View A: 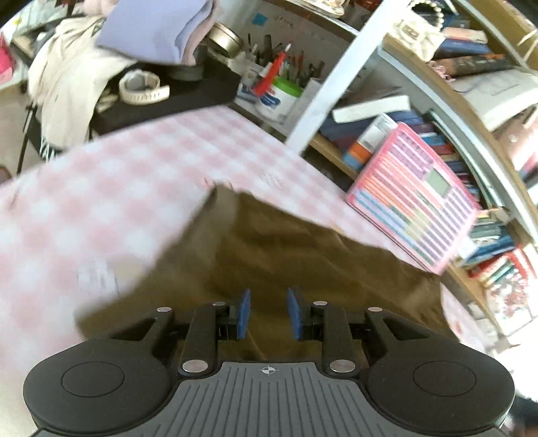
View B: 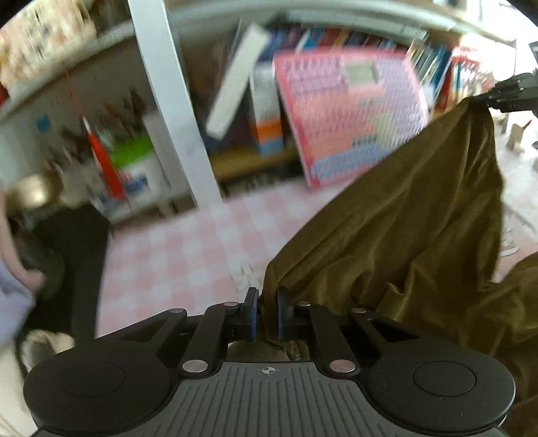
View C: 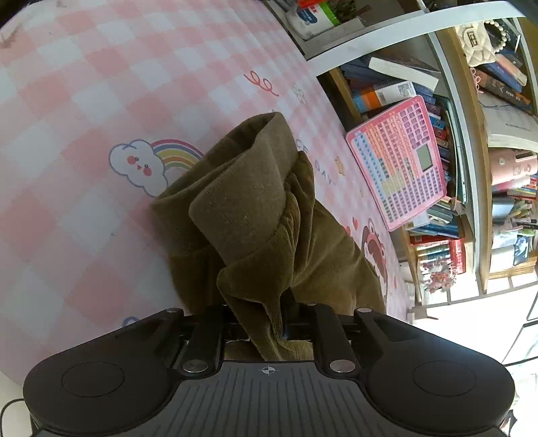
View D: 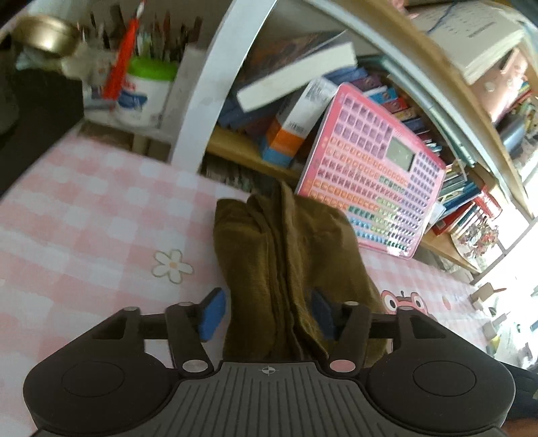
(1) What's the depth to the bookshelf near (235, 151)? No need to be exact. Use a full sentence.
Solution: The distance between the lens and the bookshelf near (235, 151) is 34 cm.
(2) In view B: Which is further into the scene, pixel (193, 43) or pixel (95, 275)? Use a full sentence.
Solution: Comparing pixel (193, 43) with pixel (95, 275), the object at greater depth is pixel (193, 43).
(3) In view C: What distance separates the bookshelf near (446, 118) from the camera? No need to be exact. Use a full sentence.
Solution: Along the camera's viewing axis, the bookshelf near (446, 118) is 44 cm out.
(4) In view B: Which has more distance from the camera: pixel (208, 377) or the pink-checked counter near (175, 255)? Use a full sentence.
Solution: Ranking the pink-checked counter near (175, 255) and pixel (208, 377) by depth, the farther comes out as the pink-checked counter near (175, 255).
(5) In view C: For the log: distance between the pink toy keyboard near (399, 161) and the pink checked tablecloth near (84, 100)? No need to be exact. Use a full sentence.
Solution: The real-world distance between the pink toy keyboard near (399, 161) and the pink checked tablecloth near (84, 100) is approximately 59 cm.
